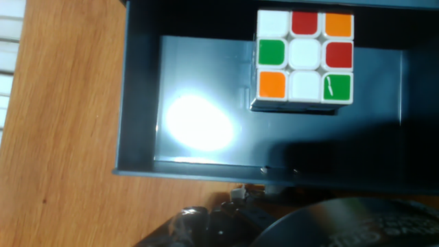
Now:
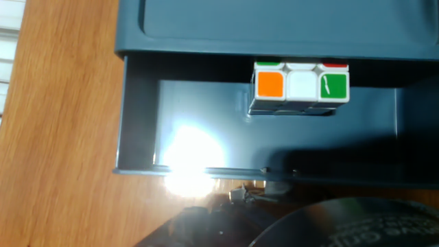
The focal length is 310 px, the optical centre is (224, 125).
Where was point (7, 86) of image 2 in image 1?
[17, 44]
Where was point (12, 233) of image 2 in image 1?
[26, 191]
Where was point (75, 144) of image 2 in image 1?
[88, 101]
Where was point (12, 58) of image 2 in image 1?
[22, 16]
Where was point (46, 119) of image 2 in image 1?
[58, 76]
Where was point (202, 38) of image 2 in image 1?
out of view
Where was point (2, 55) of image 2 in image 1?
[11, 14]
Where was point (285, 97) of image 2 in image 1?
moved
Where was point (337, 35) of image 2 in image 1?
out of view
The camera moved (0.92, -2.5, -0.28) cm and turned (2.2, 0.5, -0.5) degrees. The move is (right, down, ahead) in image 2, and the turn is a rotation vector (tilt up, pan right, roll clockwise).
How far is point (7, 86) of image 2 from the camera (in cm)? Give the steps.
In image 1: (17, 44)
Lens distortion: small
Corrected for the turn = (17, 44) rotated by (-2.2, -0.5, 0.5) degrees = (16, 54)
Disparity in y = 54 − 86 = -32 px
Pixels from centre = 54 − 125 = -71 px
Depth = (focal length × move down − pixels from centre × move ahead) ÷ disparity = (310 × (-2.5) − (-71) × (-0.28)) ÷ (-32) = (-775 − 19.88) ÷ (-32) = -794.88 ÷ (-32) = 24.8 cm
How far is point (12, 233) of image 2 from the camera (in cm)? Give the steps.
In image 1: (26, 191)
Lens distortion: small
Corrected for the turn = (26, 191) rotated by (-2.2, -0.5, 0.5) degrees = (20, 202)
Disparity in y = 202 − 233 = -31 px
Pixels from centre = 202 − 125 = 77 px
Depth = (focal length × move down − pixels from centre × move ahead) ÷ disparity = (310 × (-2.5) − 77 × (-0.28)) ÷ (-31) = (-775 − (-21.56)) ÷ (-31) = -753.44 ÷ (-31) = 24.3 cm
